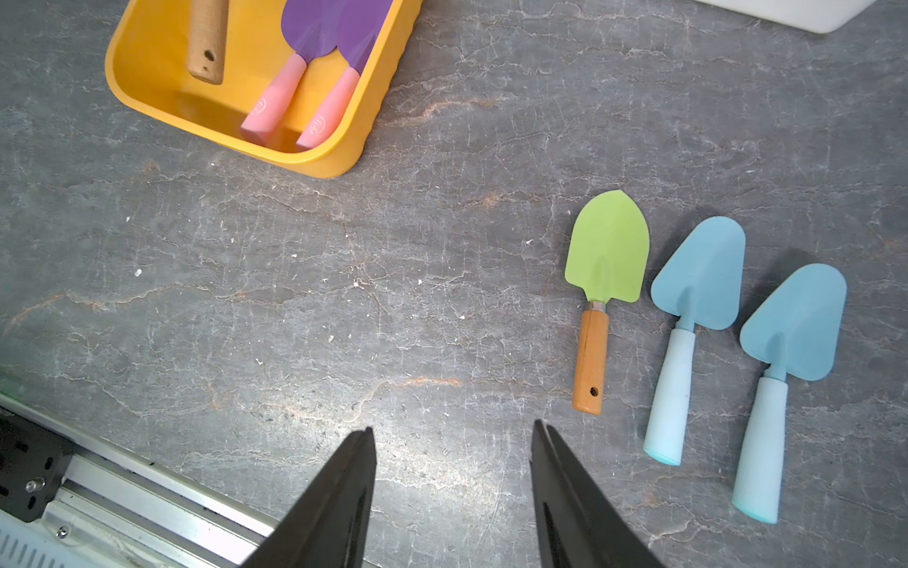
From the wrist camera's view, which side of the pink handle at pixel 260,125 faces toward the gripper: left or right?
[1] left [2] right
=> 2
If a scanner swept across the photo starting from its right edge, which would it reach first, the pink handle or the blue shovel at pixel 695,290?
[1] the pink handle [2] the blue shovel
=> 2
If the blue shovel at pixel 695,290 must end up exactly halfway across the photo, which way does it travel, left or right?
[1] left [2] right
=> 1
